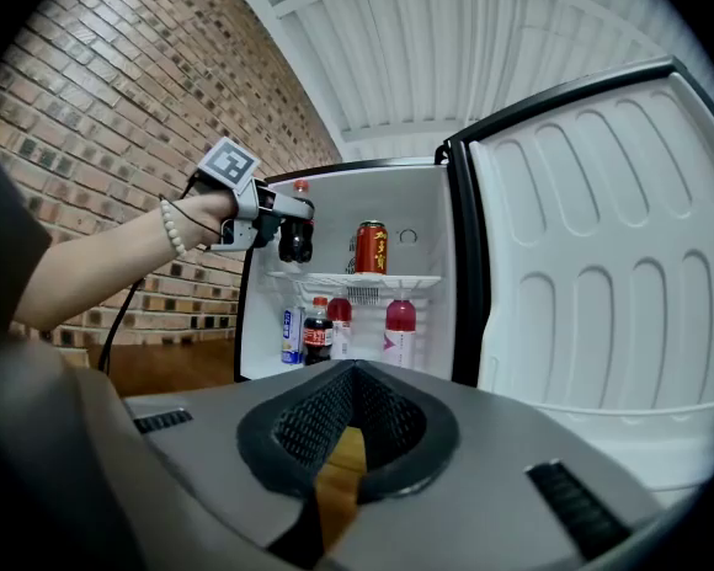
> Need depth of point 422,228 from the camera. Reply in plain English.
The z-distance from the camera to point 422,228 is 45.2 cm.
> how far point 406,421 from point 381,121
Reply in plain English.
From point 406,421 to point 381,121 it is 215.3 cm.
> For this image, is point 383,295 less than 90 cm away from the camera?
Yes
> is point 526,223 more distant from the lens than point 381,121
No
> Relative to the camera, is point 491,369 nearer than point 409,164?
Yes
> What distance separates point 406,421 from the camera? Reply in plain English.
The distance between the lens and point 406,421 is 6.8 cm.
